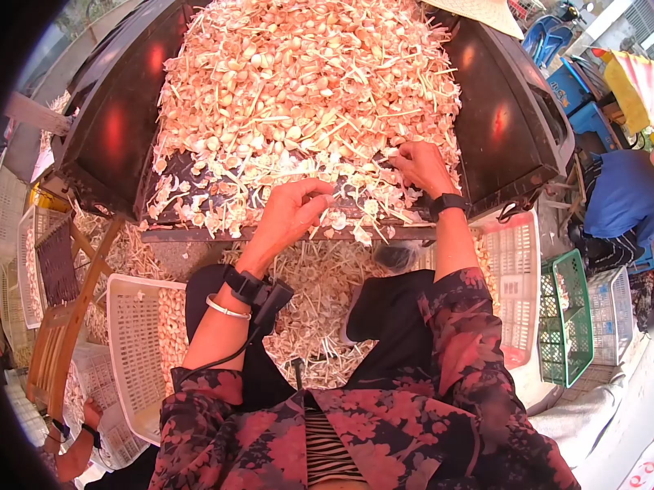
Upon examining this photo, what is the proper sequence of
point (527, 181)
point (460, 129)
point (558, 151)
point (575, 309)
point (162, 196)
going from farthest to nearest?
point (575, 309) → point (460, 129) → point (162, 196) → point (527, 181) → point (558, 151)

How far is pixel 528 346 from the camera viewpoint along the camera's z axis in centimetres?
50.6

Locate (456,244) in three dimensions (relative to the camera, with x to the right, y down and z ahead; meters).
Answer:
(0.177, -0.001, 0.316)

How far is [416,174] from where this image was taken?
354 millimetres

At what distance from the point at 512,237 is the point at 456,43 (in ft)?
1.965

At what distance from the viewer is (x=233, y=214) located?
379mm

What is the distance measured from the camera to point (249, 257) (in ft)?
0.979

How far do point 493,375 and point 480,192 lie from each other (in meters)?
0.307

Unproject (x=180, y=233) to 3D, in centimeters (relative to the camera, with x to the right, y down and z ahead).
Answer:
(-24.9, -2.1, 37.5)

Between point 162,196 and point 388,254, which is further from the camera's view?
point 388,254

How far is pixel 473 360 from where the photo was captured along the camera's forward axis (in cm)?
22.8

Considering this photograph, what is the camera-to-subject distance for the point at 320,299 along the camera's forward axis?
0.704 meters

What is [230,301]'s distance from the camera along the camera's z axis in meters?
0.284

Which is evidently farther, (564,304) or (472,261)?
(564,304)

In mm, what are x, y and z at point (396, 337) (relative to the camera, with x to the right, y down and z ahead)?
(106, 145, 367)

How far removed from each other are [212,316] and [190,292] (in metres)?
0.079

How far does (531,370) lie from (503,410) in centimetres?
95.8

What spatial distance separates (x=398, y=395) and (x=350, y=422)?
0.206ft

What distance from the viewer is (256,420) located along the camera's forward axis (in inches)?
9.13

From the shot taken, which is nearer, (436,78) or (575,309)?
(436,78)

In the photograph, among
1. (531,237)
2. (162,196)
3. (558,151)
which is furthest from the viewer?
(531,237)

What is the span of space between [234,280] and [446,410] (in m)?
0.272

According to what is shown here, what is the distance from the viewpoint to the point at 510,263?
646 millimetres
